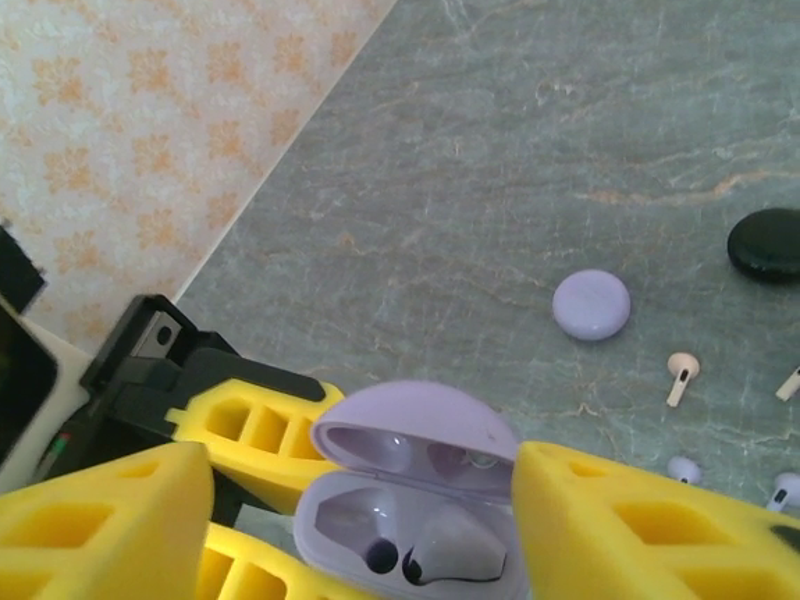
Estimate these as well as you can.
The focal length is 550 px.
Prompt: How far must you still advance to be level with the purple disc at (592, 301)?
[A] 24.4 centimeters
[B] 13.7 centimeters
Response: [A]

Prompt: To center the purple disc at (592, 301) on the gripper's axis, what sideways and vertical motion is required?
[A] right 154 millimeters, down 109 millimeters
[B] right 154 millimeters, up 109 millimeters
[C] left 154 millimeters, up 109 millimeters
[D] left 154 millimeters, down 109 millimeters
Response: [A]

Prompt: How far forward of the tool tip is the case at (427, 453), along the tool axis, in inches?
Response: 0.5 inches

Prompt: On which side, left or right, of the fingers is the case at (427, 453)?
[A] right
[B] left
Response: [A]

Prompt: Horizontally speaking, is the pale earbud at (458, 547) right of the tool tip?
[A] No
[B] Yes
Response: [B]

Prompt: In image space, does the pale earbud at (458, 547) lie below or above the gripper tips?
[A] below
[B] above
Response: [A]

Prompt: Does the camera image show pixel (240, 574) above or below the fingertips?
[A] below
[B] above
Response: [A]

